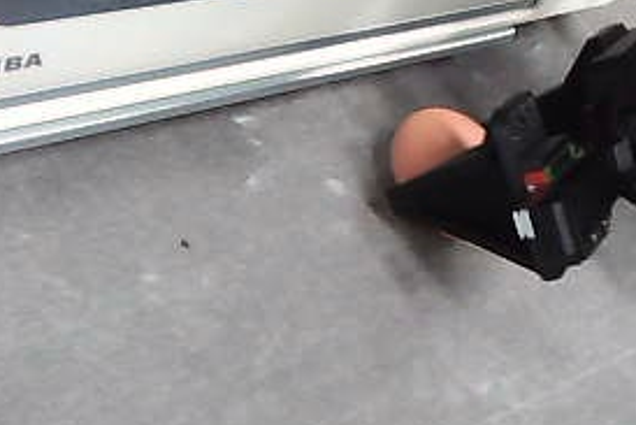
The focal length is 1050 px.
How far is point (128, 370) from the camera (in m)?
0.350
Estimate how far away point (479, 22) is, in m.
0.466
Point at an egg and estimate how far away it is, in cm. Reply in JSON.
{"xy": [432, 135], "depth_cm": 42.5}
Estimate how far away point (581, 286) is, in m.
0.454
